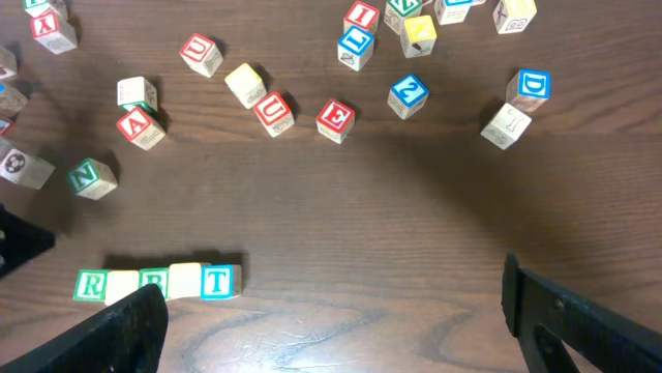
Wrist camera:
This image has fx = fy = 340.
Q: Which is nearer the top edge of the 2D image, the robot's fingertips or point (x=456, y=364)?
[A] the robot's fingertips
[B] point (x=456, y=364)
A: A
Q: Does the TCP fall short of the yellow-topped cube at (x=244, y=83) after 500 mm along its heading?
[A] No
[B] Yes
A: A
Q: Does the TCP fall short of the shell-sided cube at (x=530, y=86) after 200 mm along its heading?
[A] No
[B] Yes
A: B
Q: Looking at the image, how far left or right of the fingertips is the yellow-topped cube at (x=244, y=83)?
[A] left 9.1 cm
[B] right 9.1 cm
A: A
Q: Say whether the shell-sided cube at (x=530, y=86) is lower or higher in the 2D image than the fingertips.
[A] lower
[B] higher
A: B
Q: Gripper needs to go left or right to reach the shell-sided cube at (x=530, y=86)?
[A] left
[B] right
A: B
